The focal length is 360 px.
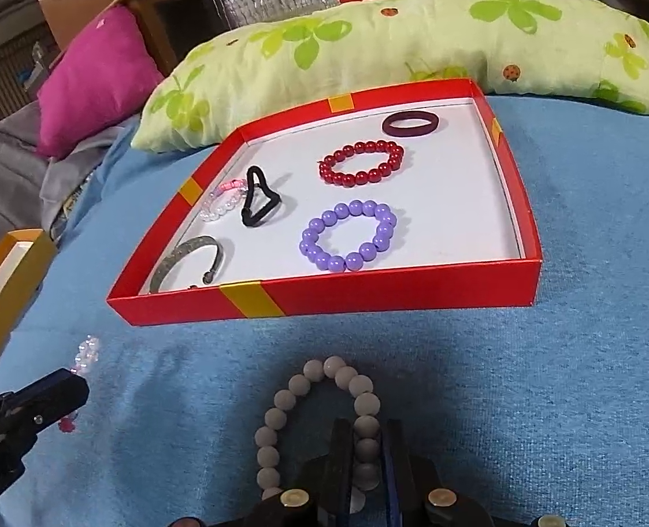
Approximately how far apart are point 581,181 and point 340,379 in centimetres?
21.1

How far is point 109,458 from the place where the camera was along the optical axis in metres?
0.16

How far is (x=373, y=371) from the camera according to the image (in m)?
0.15

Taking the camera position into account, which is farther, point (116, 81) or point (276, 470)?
point (116, 81)

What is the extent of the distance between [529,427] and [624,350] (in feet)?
0.20

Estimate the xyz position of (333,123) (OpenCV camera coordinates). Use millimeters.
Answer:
(6, -149, 356)

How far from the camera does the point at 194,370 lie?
18.3 centimetres

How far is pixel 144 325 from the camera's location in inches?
9.02

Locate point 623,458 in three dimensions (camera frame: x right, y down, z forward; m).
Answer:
(0.111, 0.066, 0.081)

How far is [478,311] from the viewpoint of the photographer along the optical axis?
5.92 inches

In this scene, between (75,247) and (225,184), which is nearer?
(225,184)

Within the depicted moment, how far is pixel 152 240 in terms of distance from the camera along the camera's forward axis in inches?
10.68

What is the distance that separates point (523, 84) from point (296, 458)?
38.6 cm

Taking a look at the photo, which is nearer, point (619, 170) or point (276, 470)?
point (276, 470)

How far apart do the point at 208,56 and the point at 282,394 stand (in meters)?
0.51

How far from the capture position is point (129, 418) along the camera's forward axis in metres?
0.18

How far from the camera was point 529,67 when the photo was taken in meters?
0.28

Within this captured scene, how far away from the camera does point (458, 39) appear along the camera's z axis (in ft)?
0.96

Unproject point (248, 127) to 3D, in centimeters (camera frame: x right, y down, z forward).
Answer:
(-9.1, -16.3, 39.4)

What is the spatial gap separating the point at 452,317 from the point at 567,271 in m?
0.07

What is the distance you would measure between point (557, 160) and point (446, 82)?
0.15 metres

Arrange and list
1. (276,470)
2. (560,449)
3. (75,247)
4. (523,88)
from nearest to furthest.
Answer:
1. (560,449)
2. (276,470)
3. (523,88)
4. (75,247)

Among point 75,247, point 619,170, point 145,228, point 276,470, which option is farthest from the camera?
point 75,247
